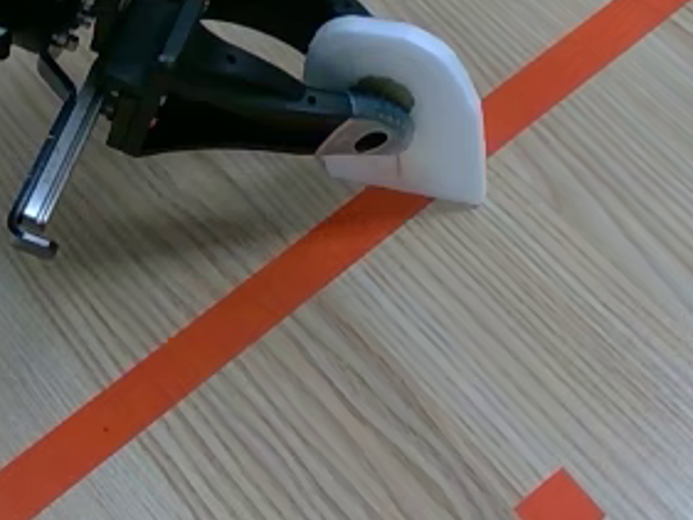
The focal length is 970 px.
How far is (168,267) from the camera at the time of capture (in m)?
0.34

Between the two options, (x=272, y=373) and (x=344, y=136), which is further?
(x=272, y=373)

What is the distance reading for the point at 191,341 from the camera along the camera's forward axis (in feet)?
1.08

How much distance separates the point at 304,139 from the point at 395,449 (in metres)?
0.10

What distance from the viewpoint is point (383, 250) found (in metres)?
0.33

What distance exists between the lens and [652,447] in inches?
11.49

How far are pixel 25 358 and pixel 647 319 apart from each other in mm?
208

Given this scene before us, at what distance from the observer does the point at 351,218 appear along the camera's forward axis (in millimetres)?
340

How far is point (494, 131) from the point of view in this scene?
13.68 inches

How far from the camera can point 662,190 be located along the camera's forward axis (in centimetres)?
32.8

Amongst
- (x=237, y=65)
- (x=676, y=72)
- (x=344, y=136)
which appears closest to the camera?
(x=237, y=65)

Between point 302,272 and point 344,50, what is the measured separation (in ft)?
0.26

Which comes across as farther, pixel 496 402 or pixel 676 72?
pixel 676 72

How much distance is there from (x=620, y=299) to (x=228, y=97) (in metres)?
0.14

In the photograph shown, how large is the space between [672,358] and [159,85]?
178 millimetres

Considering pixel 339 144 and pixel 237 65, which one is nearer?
pixel 237 65

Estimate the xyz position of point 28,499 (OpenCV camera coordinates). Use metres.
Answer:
(-0.100, 0.076, 0.312)

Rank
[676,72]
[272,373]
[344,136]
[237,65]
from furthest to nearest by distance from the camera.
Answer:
[676,72] > [272,373] > [344,136] > [237,65]

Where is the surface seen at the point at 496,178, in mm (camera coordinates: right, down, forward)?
(53, -29, 339)

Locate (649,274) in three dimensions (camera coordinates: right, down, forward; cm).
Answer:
(10.1, 0.5, 31.6)

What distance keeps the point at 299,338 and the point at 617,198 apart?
0.12 meters

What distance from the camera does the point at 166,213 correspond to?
1.152ft

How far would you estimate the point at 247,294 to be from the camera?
0.33 m
